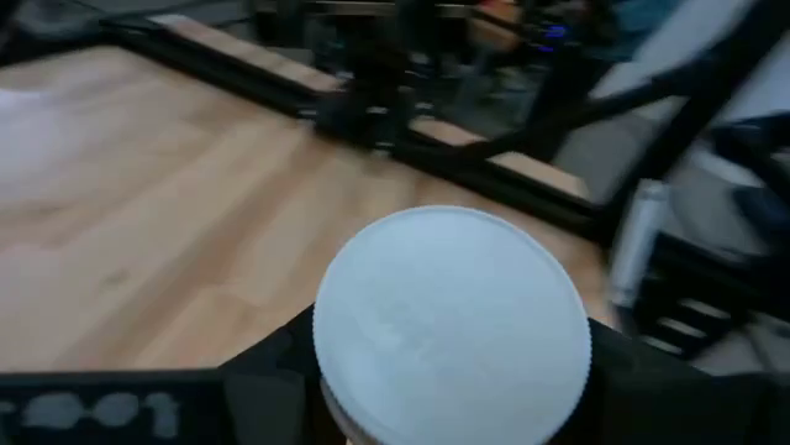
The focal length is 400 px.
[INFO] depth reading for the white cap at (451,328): 66 mm
